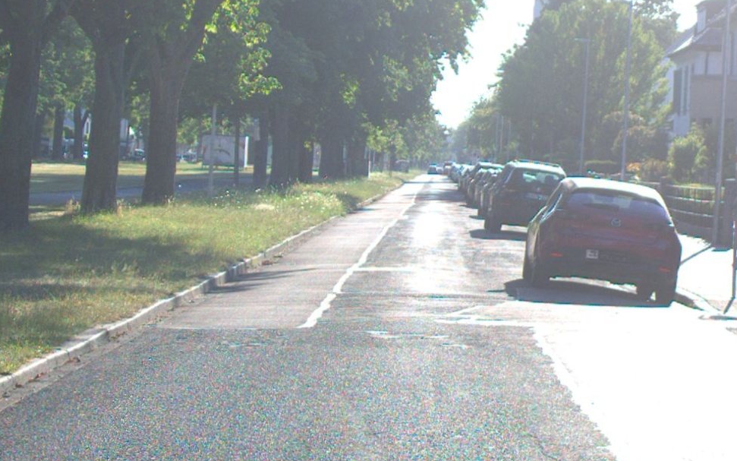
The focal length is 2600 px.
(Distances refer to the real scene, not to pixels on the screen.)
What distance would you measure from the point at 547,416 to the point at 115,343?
249 inches

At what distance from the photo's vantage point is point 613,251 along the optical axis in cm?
3165

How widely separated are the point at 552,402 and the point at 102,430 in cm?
335

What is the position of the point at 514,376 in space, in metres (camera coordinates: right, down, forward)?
(1.06, 1.05, 18.88)

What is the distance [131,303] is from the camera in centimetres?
2530

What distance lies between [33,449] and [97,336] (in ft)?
25.7

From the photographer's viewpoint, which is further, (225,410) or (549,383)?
(549,383)

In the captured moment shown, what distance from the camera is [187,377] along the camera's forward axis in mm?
18922

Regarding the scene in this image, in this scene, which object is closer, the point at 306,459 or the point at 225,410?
the point at 306,459

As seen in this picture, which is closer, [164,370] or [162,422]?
[162,422]

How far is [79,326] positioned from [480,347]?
340cm

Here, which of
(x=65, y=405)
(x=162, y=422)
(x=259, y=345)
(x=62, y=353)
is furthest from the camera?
(x=259, y=345)

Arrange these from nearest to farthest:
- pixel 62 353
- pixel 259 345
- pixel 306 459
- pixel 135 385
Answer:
1. pixel 306 459
2. pixel 135 385
3. pixel 62 353
4. pixel 259 345

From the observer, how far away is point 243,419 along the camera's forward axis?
51.4 feet

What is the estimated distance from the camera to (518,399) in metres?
16.9

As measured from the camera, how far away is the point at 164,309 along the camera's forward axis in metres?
25.5

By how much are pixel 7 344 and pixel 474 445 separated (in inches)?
229

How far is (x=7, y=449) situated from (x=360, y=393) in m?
3.97

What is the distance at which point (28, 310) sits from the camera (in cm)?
2275

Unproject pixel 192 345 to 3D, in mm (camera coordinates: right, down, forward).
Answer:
(-1510, 980, 22334)

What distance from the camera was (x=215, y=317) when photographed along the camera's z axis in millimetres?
26006

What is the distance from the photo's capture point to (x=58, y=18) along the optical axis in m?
35.9

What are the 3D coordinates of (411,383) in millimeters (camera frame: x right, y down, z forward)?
(302, 1058, 18134)
